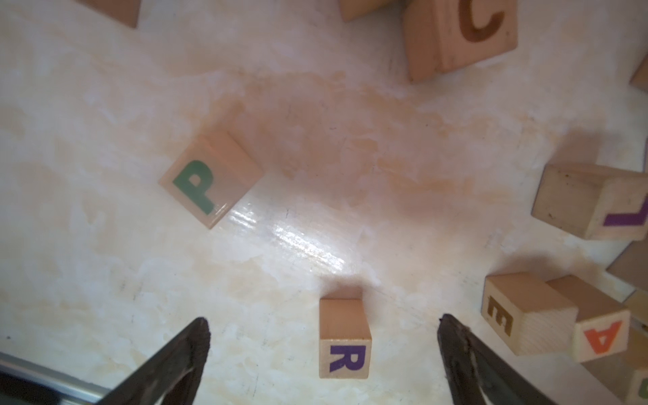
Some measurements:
how much do i slide the jaws over and up or down so they're lined up on the plain block at 579,204
I need it in mm.
Answer:
right 129 mm, up 35 mm
From this vantage point, how far off is the plain block at 579,204 (mm)?
Answer:
approximately 112 mm
